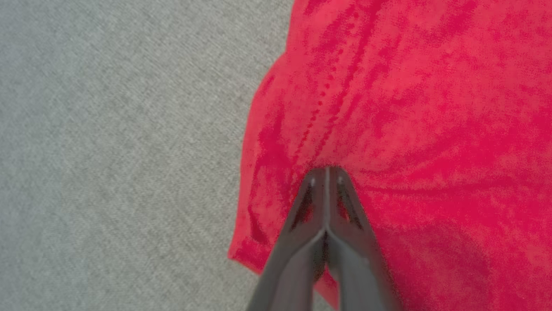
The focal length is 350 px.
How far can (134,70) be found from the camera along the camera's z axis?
0.555 feet

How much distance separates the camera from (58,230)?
0.551ft

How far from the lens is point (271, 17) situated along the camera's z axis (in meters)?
0.147

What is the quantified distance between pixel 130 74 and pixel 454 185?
0.487 feet

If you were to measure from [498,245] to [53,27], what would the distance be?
23.9 cm

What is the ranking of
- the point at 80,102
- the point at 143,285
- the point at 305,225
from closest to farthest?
the point at 305,225, the point at 143,285, the point at 80,102

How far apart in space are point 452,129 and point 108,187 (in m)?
0.142

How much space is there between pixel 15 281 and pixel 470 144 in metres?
0.209

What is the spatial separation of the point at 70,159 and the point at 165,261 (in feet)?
0.246

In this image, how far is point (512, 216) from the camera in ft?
0.308

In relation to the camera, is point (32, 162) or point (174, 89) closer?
point (174, 89)

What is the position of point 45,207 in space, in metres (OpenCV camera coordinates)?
(-0.109, 0.025, 0.175)

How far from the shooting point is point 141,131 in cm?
15.9

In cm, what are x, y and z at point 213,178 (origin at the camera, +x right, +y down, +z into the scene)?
(-2.4, 0.9, 13.9)

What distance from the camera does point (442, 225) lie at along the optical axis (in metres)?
0.104

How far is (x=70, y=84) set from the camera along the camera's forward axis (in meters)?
0.185

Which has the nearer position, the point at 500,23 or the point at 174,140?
the point at 500,23

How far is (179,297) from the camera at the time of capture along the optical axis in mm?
134

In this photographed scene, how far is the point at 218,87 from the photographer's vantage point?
148 millimetres

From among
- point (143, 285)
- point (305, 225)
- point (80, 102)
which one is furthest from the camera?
point (80, 102)

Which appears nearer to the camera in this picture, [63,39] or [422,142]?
[422,142]

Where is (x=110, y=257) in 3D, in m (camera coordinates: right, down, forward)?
(-0.069, 0.043, 0.152)

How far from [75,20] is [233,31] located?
10.2 cm
